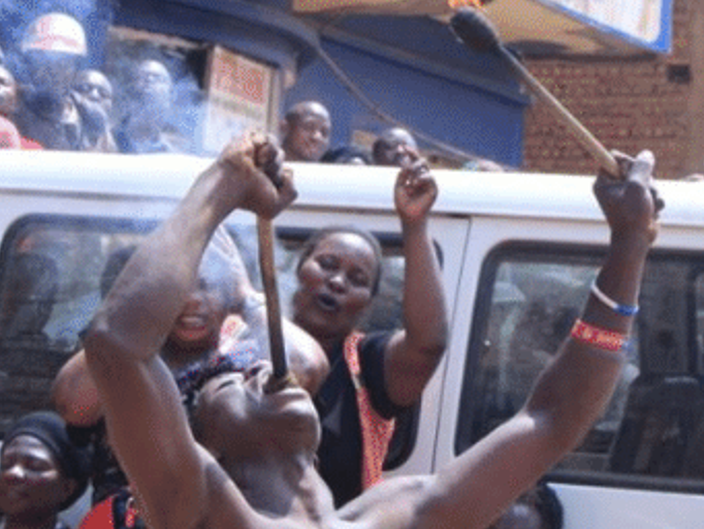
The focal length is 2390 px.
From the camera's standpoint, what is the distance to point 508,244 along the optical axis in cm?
528

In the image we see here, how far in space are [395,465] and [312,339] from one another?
550 mm

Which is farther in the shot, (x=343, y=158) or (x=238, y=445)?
(x=343, y=158)

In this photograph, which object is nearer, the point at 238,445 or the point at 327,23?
the point at 238,445

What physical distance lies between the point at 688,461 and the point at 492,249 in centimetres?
63

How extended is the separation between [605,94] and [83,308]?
14.3m

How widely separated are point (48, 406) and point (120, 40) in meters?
7.78

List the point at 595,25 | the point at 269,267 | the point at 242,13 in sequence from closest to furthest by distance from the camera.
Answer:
the point at 269,267 < the point at 242,13 < the point at 595,25

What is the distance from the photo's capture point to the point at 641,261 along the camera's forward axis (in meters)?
3.83

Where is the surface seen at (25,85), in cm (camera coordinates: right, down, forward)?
(-124, -68, 914)

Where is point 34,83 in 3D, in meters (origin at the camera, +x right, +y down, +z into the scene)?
(-1.25, -0.71, 9.45)

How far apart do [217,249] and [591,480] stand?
0.99 m

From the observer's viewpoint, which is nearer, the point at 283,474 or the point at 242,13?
the point at 283,474

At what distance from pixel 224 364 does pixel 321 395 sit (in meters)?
0.32

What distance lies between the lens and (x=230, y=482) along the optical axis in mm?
3531

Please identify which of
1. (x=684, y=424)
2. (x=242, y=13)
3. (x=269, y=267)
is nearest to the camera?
(x=269, y=267)

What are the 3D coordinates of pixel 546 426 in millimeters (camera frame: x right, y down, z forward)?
(309, 258, 3800)

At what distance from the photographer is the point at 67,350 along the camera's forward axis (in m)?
5.47

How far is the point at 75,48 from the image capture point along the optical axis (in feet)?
32.6

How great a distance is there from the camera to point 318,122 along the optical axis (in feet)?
26.0

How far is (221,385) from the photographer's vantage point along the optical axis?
3.72 metres

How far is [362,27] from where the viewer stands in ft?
52.9

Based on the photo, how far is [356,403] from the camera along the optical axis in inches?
196
